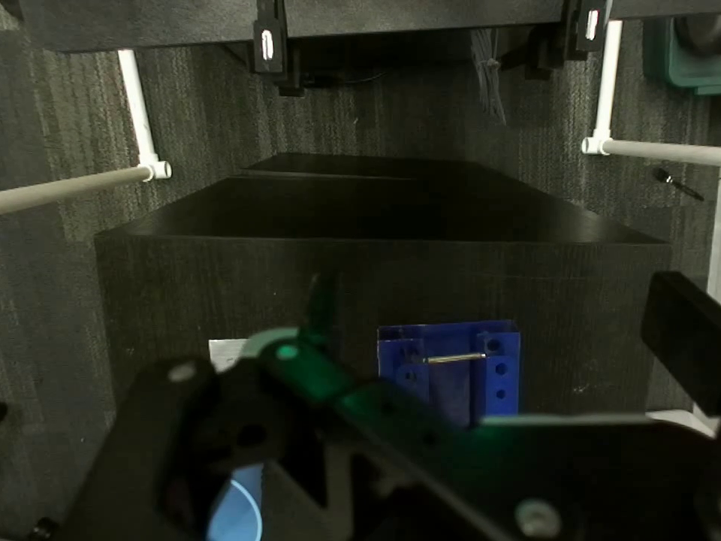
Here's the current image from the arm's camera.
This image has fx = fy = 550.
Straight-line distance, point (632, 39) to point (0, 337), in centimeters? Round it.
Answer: 180 centimeters
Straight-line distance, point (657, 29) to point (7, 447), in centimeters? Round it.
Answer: 202 centimeters
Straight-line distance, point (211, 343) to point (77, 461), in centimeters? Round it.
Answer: 131 centimeters
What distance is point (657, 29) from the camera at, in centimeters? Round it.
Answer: 133 centimeters
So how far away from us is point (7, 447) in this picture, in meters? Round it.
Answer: 1.56 meters
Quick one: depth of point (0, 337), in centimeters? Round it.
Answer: 150 centimeters
